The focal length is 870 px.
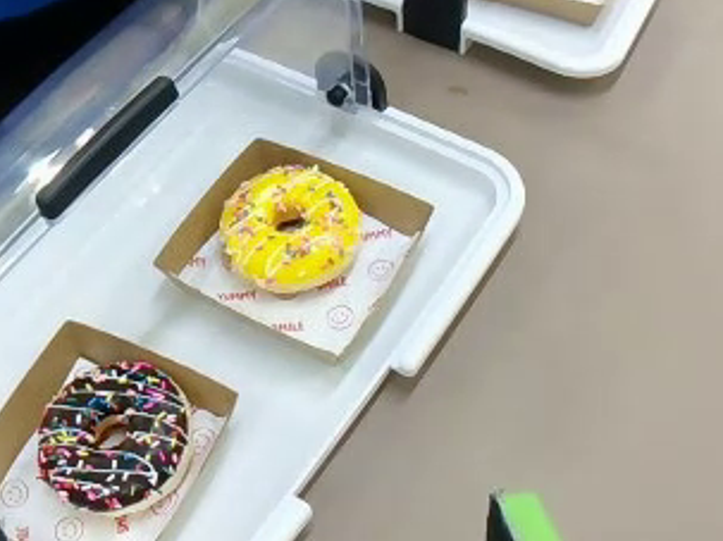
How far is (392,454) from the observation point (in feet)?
1.67

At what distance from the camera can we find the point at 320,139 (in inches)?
25.40

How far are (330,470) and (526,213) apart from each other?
0.759 ft

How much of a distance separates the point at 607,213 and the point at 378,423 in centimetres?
22.8

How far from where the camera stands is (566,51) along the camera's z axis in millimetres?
674

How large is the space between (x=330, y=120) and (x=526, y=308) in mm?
209

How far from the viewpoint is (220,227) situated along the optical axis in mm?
568

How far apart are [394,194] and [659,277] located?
7.55 inches

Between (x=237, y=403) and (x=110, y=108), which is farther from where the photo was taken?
(x=237, y=403)

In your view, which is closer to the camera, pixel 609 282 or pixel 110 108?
pixel 110 108

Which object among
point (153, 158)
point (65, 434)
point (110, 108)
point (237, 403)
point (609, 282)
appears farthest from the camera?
point (153, 158)

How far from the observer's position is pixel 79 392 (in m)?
0.50

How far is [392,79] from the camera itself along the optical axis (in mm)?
683

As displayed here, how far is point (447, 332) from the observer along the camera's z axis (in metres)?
0.55

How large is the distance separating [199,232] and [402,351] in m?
0.16

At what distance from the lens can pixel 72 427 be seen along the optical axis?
0.48 meters

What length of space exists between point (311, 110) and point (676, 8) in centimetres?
35.5

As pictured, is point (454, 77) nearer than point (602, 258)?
No

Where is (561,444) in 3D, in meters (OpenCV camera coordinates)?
(0.124, 0.104, 0.510)

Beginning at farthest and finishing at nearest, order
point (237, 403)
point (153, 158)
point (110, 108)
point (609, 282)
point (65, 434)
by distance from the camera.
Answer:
1. point (153, 158)
2. point (609, 282)
3. point (237, 403)
4. point (65, 434)
5. point (110, 108)

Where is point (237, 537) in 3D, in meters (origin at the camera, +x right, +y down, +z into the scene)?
(-0.068, 0.152, 0.472)

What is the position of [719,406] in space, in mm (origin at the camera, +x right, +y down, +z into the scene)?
(232, 85, 520)

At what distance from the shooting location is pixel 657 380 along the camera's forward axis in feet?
1.75
